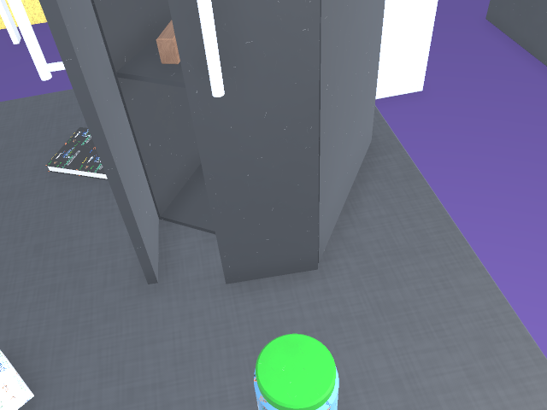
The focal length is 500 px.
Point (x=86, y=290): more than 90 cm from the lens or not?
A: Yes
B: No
B

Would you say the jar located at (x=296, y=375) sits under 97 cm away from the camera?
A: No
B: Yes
B

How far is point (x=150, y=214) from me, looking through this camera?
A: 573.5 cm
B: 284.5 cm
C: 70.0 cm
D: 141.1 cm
C

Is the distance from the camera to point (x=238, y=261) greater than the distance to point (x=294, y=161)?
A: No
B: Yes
B

